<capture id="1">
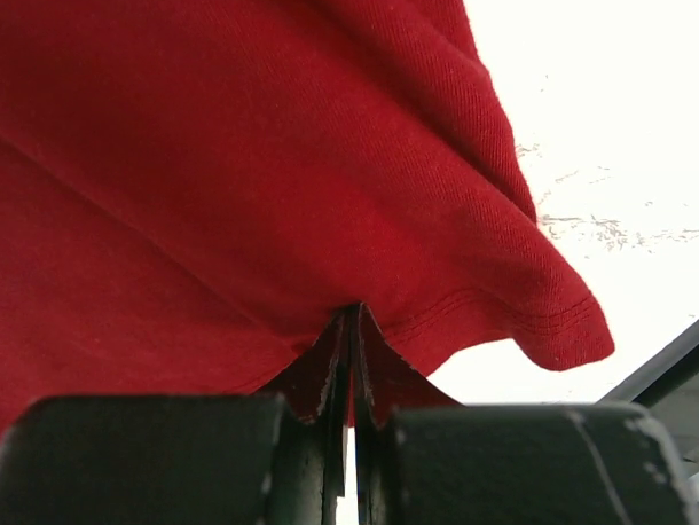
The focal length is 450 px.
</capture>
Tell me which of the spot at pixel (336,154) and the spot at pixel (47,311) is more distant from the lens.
the spot at pixel (47,311)

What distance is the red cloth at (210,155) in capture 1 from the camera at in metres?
0.104 m

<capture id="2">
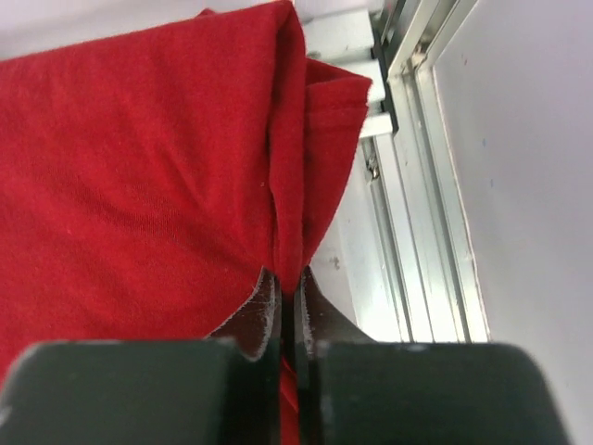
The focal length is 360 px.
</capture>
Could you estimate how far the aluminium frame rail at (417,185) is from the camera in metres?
0.198 m

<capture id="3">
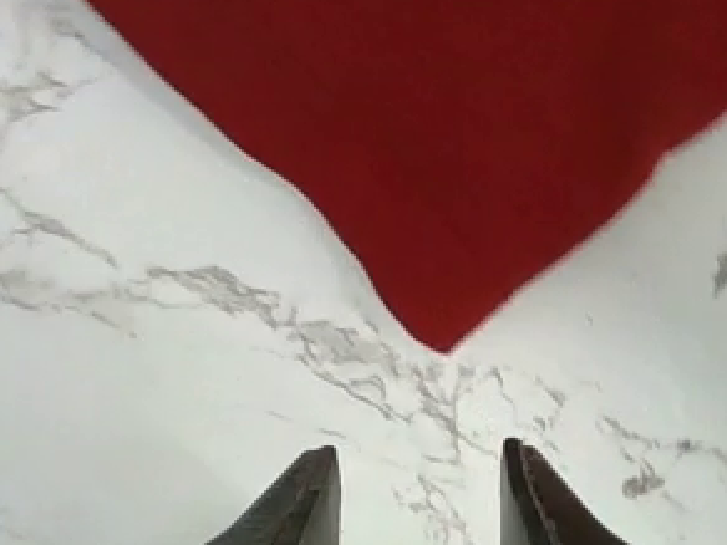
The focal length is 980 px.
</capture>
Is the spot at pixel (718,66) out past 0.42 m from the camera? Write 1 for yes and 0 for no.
0

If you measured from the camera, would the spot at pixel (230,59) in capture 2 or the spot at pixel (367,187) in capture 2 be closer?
the spot at pixel (230,59) in capture 2

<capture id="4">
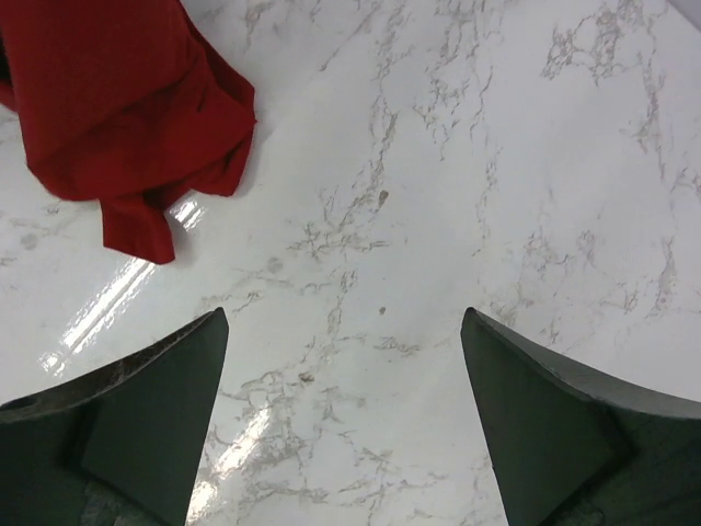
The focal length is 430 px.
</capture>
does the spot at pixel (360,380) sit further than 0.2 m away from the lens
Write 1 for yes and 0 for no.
1

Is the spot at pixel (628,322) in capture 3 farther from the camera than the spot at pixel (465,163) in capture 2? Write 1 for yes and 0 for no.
1

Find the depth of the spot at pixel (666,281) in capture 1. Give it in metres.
0.167 m

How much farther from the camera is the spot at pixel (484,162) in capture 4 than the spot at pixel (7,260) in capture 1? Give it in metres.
0.254 m

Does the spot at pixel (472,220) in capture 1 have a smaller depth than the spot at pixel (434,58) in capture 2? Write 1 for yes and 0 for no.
1

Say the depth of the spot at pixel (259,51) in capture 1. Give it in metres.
0.090 m

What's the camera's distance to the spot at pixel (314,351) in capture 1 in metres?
0.102 m

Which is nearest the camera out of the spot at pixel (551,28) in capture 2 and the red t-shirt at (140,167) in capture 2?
the spot at pixel (551,28) in capture 2

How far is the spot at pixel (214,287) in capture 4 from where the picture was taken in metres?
0.348 m

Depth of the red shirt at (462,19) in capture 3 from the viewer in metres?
0.209 m

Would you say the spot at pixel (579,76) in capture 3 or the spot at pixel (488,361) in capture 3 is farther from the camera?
the spot at pixel (488,361) in capture 3

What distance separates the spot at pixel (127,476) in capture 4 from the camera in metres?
0.085 m

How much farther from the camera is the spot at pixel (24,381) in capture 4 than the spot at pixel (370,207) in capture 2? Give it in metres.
0.143 m

